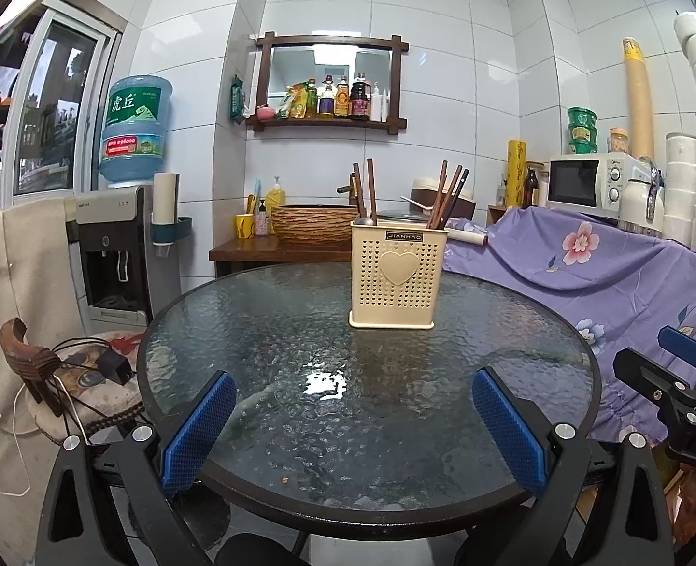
**Question:** Which is closer to where the photo was taken from, point (444, 303) or point (108, 329)?
**Answer:** point (444, 303)

**Question:** What depth does the camera see point (479, 353) at, in cm? A rough figure will do. Say it as you would aloud.
**Answer:** thirty-eight centimetres

**Question:** What's the distance from my viewpoint to point (234, 476), in cm? A rough figure will do. Say it as you would aloud.
**Answer:** eighteen centimetres

